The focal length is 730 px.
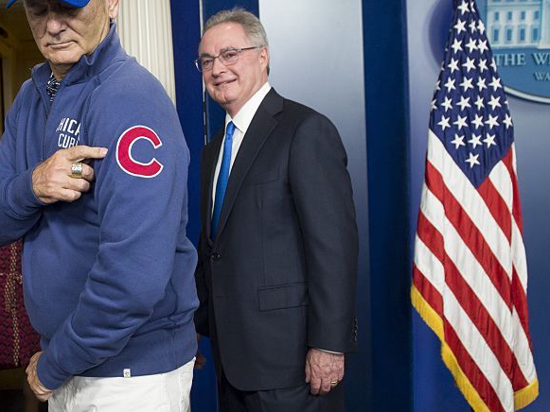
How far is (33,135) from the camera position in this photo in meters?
1.47

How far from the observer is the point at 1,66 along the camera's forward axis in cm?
629

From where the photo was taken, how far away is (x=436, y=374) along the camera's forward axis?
11.6 feet

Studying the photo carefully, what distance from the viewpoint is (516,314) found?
9.28 ft

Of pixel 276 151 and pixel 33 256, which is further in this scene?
pixel 276 151

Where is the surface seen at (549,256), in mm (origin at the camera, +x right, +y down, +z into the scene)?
(1226, 228, 3448)

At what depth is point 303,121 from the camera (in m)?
2.27

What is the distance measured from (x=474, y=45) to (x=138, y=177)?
1.95 metres

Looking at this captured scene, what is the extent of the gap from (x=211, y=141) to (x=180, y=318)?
1302mm

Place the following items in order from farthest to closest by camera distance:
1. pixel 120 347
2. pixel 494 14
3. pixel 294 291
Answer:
pixel 494 14 > pixel 294 291 > pixel 120 347

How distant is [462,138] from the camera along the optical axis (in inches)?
110

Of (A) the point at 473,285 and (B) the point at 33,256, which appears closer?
(B) the point at 33,256

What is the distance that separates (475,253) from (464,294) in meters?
0.15

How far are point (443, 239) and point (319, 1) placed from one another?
1.04m

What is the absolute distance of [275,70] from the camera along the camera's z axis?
2.93m

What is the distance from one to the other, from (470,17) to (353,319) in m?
1.29

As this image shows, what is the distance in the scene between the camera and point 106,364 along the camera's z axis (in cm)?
132

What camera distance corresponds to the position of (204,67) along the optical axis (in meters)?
2.39

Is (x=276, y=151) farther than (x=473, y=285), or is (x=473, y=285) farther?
(x=473, y=285)

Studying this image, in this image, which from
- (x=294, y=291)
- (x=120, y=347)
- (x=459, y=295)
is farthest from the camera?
(x=459, y=295)

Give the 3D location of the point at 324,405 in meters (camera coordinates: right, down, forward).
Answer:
(0.15, 0.62, 2.31)

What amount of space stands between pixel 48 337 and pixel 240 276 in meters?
0.93

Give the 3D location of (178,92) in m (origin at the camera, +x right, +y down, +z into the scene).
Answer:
(-0.46, -0.54, 3.44)
